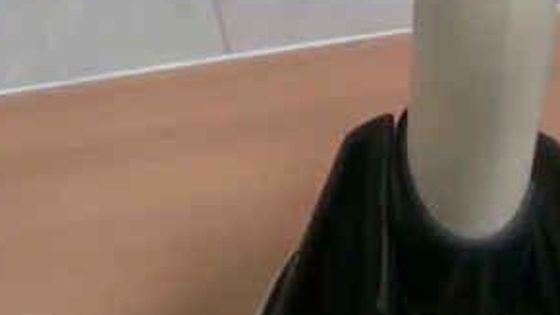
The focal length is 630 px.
Work out how far the point at (x=226, y=143) is from the camera's viewpoint. Report lengths in m. Answer: Around 0.57 m
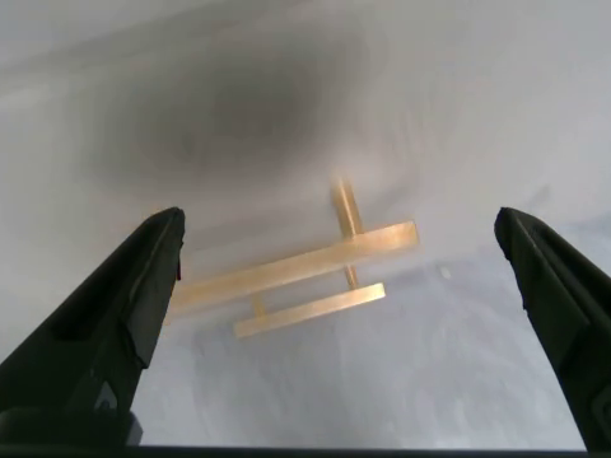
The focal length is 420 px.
Work out how far the point at (x=164, y=426) is from the camera's viewpoint. Report lengths in m. Answer: Around 0.63 m
